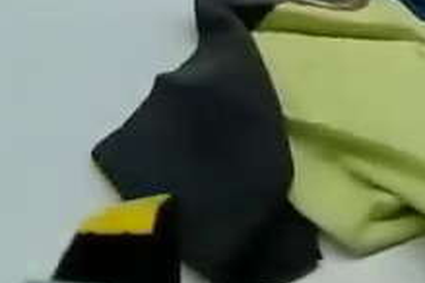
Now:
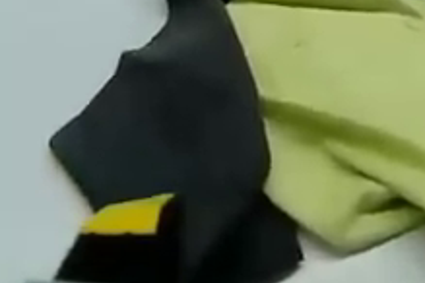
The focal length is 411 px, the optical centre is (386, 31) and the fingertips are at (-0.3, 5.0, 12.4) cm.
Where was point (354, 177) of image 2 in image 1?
[369, 189]
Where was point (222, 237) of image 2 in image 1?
[249, 238]
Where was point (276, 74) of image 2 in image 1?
[299, 96]
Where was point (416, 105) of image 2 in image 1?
out of view
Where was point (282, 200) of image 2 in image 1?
[304, 207]
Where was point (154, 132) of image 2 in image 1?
[187, 146]
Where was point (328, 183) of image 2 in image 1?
[346, 193]
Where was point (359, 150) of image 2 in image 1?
[374, 165]
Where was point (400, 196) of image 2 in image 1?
[409, 205]
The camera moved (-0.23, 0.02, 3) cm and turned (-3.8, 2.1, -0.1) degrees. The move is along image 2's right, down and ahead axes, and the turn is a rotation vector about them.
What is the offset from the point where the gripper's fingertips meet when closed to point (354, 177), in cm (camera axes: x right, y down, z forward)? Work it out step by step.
In image 1: (369, 189)
Lens distortion: too large to triangulate
Estimated depth ≈ 22.9 cm
Right of the camera ≈ -1.9 cm
Down from the camera ≈ 8.5 cm
Offset = (right, down, depth) − fingertips = (-1.9, 8.5, 22.9) − (-0.3, 5.0, 12.4) = (-1.6, 3.5, 10.5) cm
If I closed now, would that point be between the fingertips? no
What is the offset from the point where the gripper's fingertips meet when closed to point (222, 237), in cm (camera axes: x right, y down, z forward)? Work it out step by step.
In image 1: (249, 238)
Lens distortion: large, but it mostly cancels out here
Corrected for the turn = (249, 238) rotated by (3.8, -2.1, 0.1) degrees = (236, 207)
Parallax in y = 207 − 237 = -30 px
Pixels from centre = 207 − 31 = 176 px
Depth = (focal length × move down − pixels from centre × move ahead) / parallax = (411 × 0.02 − 176 × 3) / (-30) = (8.22 − 528) / (-30) = -519.78 / (-30) = 17.3 cm
Right of the camera ≈ -8.2 cm
Down from the camera ≈ 10.2 cm
Offset = (right, down, depth) − fingertips = (-8.2, 10.2, 17.3) − (-0.3, 5.0, 12.4) = (-7.9, 5.2, 4.9) cm
If I closed now, would that point be between the fingertips? no
